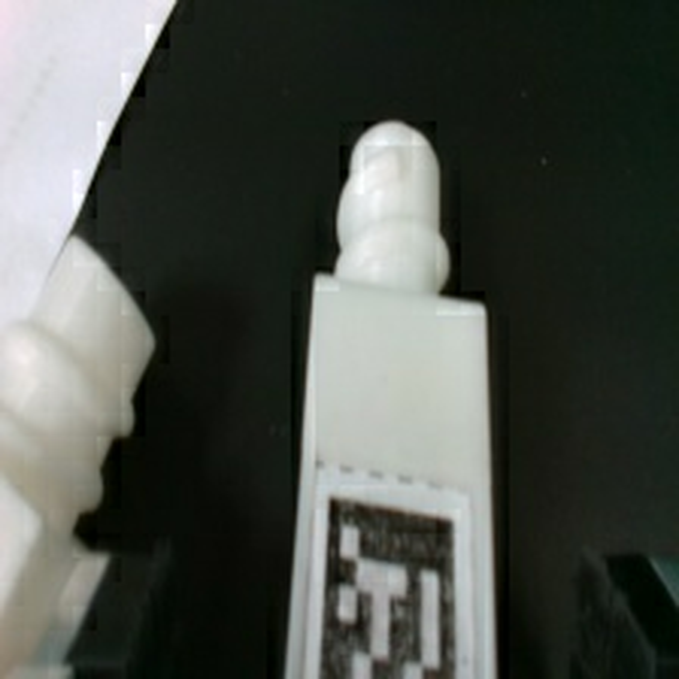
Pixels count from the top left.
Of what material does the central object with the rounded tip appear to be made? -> White plastic
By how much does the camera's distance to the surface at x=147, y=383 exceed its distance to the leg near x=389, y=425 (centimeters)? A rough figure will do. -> 3
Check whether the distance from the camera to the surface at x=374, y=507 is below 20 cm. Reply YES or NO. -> YES
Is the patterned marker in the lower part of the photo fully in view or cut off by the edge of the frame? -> Cut off by the bottom edge
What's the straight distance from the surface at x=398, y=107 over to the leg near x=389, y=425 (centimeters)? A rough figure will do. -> 7
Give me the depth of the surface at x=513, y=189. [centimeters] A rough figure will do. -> 13
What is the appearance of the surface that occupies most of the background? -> Plain and black
